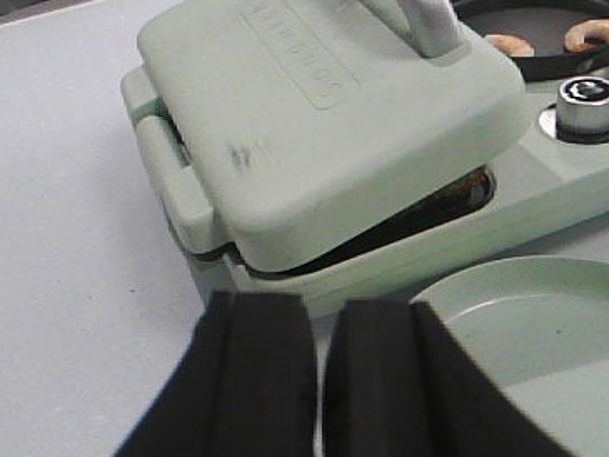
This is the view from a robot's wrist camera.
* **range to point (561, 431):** 0.375 m
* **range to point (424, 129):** 0.382 m
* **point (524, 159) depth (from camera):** 0.444 m
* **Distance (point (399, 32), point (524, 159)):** 0.098 m
